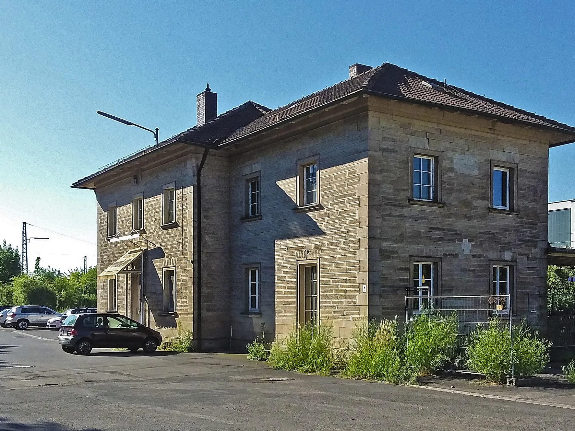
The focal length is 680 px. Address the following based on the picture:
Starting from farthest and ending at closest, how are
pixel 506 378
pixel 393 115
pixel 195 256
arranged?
pixel 195 256, pixel 393 115, pixel 506 378

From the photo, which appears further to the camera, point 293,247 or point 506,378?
point 293,247

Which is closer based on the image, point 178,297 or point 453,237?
point 453,237

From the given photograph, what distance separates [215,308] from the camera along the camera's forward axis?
23.0 m

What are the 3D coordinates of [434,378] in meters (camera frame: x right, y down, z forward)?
(3.26, 3.60, 14.99)

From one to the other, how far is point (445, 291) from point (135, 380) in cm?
827

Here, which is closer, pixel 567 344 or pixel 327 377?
pixel 327 377

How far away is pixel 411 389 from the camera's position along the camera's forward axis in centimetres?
1347

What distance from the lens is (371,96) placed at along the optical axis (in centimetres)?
1693

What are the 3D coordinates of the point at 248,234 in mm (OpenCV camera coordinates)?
(-1275, 633, 22361)

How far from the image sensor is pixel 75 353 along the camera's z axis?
2252cm

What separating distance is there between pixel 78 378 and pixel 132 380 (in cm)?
137

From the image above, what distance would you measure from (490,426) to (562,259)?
44.4 ft

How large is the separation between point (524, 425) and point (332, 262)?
897 cm

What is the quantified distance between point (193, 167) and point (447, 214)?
9.16 metres

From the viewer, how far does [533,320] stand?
64.3 ft

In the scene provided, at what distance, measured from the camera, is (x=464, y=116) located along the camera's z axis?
61.1ft

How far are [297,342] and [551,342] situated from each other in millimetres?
7811

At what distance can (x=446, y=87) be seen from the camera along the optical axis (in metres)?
21.3

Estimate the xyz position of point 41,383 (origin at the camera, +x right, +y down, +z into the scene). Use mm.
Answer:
(-5198, 3557, 14515)

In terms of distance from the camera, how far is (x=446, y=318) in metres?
15.9

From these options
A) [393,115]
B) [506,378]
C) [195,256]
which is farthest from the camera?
[195,256]

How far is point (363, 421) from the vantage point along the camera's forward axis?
32.5ft
